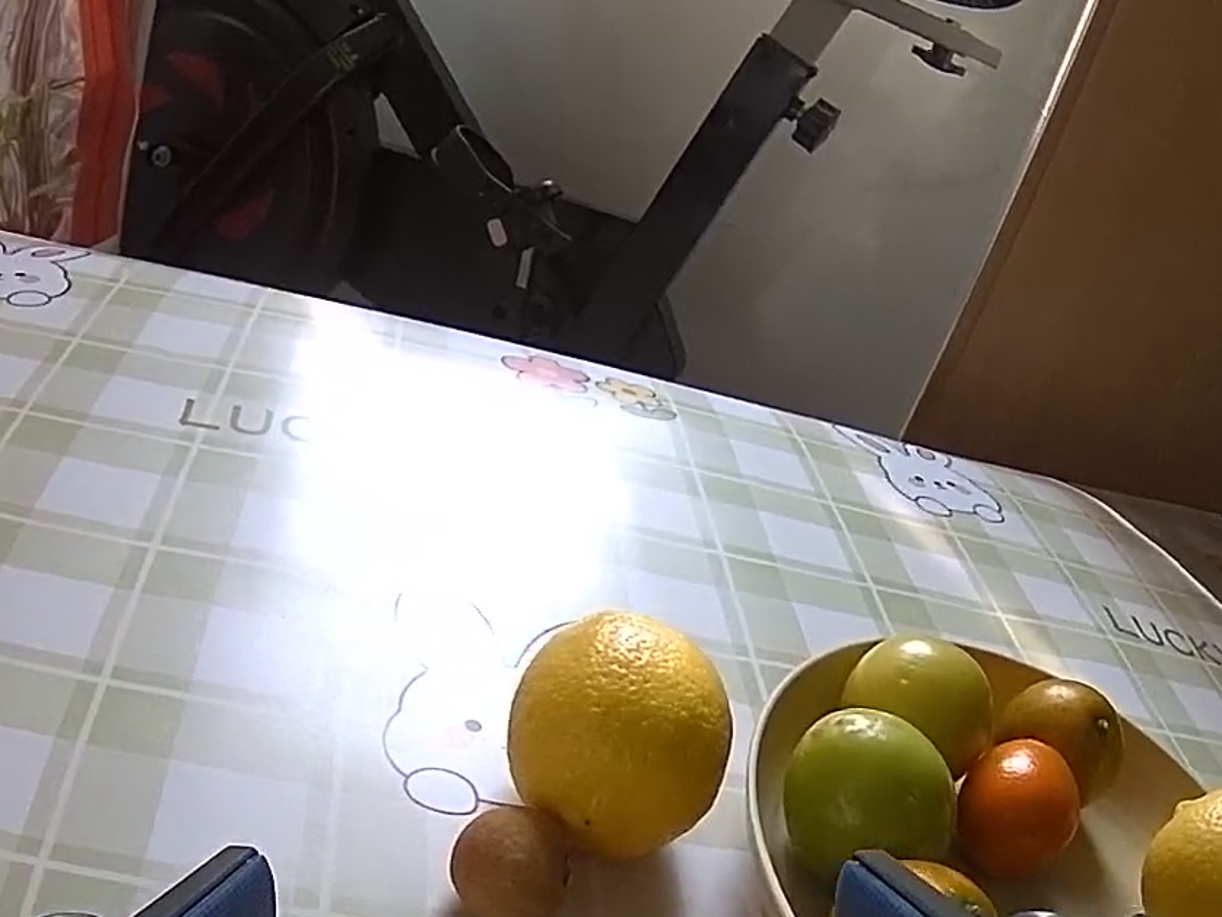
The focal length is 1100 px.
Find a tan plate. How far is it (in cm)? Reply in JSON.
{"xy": [1095, 884], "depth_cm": 29.7}
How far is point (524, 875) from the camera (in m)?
0.23
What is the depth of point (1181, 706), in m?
0.41
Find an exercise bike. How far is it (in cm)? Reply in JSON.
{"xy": [267, 171], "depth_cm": 111.7}
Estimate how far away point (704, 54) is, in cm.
118.5
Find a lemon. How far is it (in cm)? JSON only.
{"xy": [616, 719], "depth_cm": 23.6}
